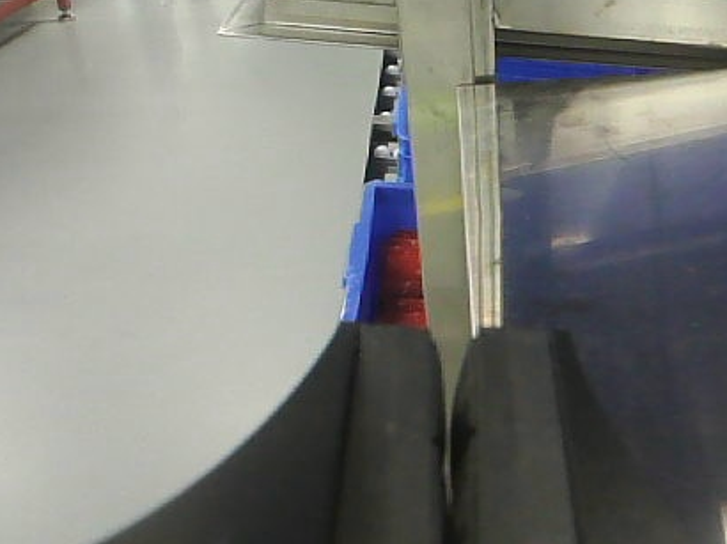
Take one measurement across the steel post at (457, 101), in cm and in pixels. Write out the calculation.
Real size ≈ 5.6 cm
Edges: (410, 106), (493, 99)
Size in the image = sqrt((493 - 410)^2 + (106 - 99)^2) = 83 px
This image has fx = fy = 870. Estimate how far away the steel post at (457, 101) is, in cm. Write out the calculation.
Depth = focal length * real size / size in the image = 870 * 5.6 / 83 = 58.7 cm
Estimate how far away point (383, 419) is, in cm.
9.4
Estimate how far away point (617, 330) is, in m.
0.335
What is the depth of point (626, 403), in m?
0.297
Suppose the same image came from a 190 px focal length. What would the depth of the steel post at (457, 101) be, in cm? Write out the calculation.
Depth = focal length * real size / size in the image = 190 * 5.6 / 83 = 12.8 cm
